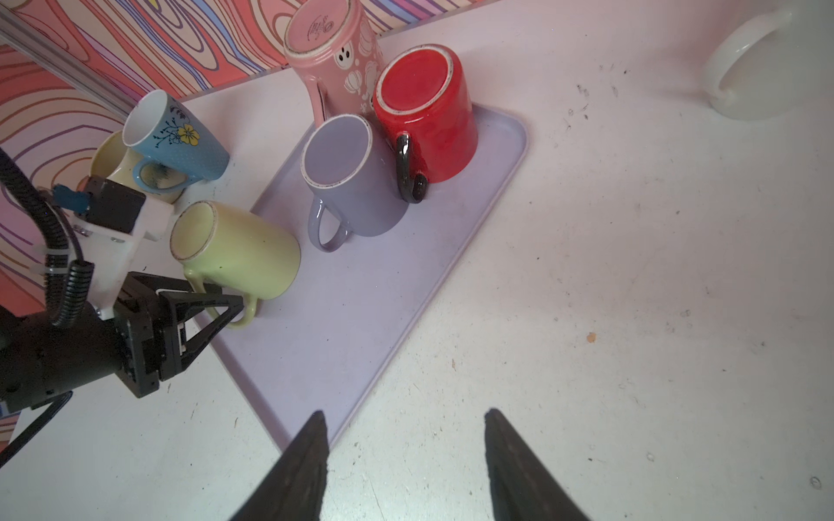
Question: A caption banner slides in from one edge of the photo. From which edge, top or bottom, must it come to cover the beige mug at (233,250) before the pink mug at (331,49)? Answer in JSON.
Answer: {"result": "bottom"}

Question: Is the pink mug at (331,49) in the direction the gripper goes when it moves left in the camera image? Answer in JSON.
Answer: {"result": "yes"}

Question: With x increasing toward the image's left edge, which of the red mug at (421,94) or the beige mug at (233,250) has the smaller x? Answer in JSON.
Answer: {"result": "the red mug"}

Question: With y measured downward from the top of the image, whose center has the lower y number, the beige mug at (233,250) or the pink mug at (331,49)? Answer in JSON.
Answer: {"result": "the pink mug"}

